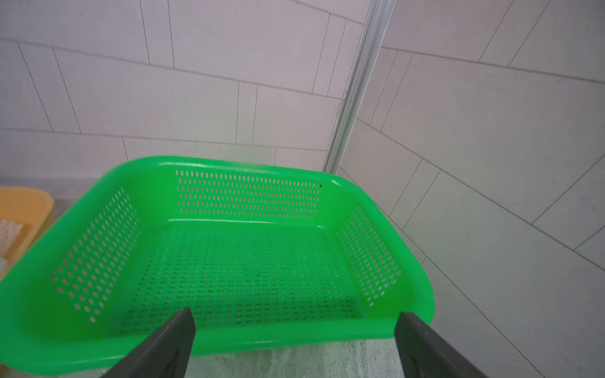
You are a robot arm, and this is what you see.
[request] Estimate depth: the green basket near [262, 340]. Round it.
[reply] 16cm
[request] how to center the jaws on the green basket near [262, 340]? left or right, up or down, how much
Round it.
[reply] 2cm left, 8cm down
